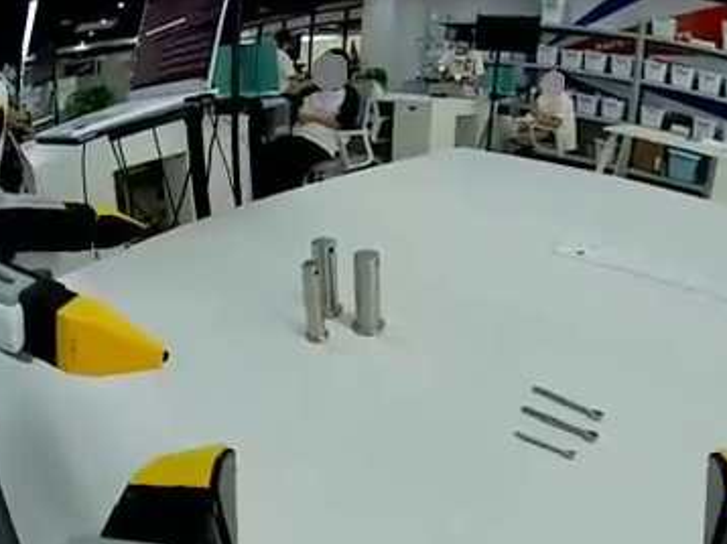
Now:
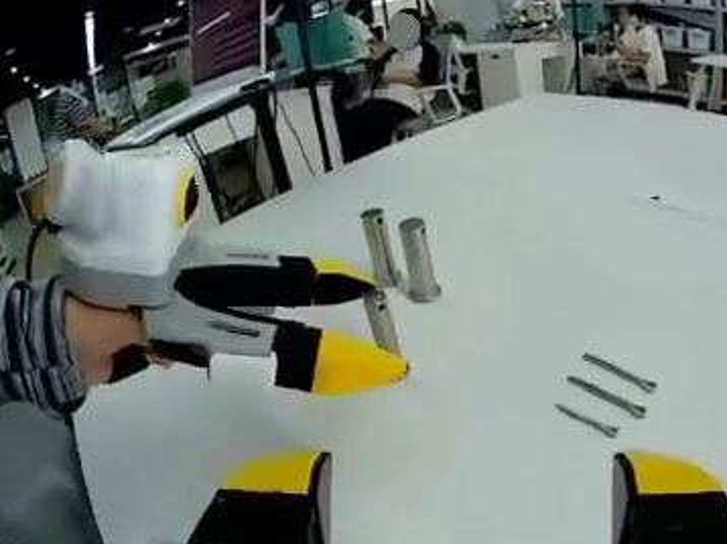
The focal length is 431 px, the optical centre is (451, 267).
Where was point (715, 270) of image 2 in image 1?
[642, 317]
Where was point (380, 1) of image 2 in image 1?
[308, 37]
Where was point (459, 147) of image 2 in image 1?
[394, 188]
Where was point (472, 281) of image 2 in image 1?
[414, 316]
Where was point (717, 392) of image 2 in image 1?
[658, 420]
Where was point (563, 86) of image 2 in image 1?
[474, 143]
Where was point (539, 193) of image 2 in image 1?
[469, 240]
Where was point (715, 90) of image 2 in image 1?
[622, 158]
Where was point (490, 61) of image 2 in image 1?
[406, 112]
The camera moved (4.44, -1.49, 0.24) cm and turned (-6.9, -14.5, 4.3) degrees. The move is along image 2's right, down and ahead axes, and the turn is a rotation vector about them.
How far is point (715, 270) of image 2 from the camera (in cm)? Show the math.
Same point in image 1: (642, 317)
Lens distortion: too large to triangulate
Depth ≈ 32.3 cm
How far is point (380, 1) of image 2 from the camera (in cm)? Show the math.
Same point in image 1: (308, 37)
Lens distortion: too large to triangulate
Depth ≈ 511.7 cm
